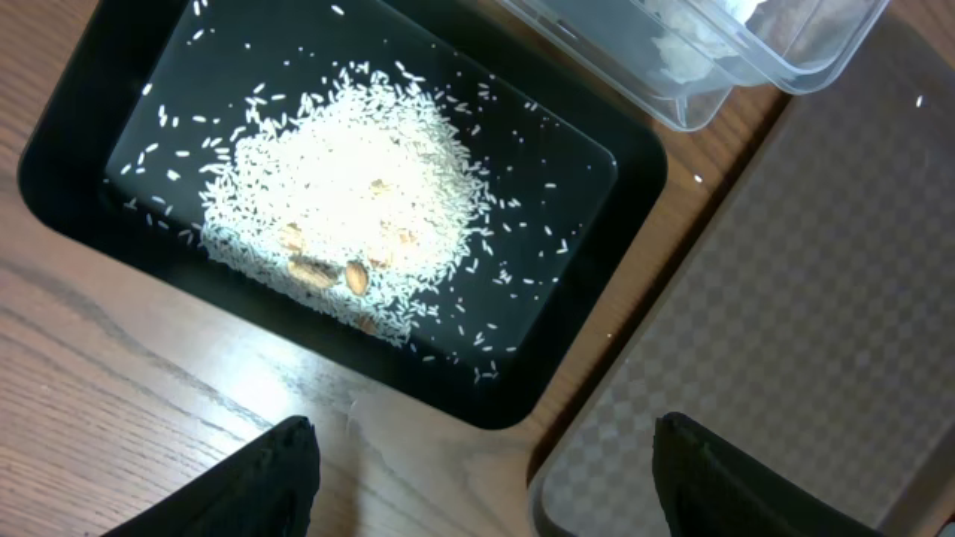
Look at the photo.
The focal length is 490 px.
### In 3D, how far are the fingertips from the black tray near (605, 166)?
About 0.235 m straight-line.

